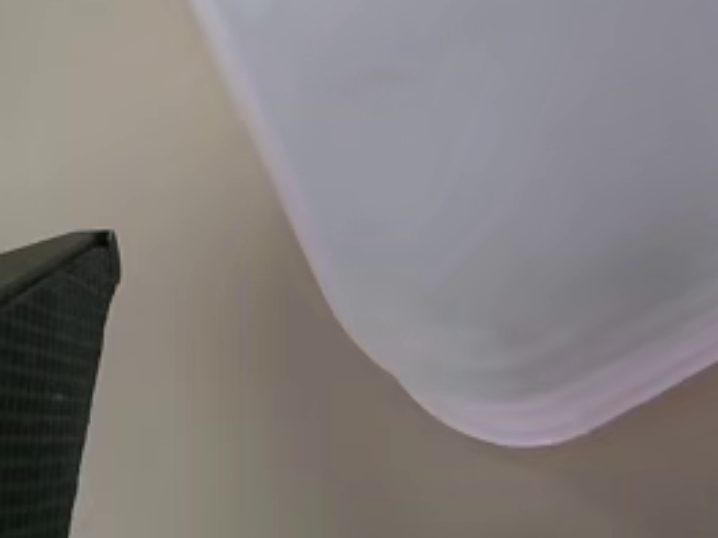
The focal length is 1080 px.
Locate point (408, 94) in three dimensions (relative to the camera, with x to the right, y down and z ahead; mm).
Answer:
(5, -17, 103)

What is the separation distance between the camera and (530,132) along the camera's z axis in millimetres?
98

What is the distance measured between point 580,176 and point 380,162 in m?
0.02

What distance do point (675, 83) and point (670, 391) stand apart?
0.118ft

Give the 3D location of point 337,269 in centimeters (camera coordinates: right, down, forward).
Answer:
(-0.2, 0.0, 10.2)

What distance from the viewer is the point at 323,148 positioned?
10.5cm

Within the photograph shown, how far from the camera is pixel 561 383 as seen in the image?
98mm

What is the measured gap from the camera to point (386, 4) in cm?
10.8

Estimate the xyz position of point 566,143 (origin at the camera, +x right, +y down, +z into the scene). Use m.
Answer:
(0.019, -0.012, 0.097)

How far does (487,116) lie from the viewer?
0.10 meters

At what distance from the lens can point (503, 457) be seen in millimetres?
124

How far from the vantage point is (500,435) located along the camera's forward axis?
4.34 inches

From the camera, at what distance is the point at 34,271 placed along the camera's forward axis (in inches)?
3.39

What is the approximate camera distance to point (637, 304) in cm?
9.6
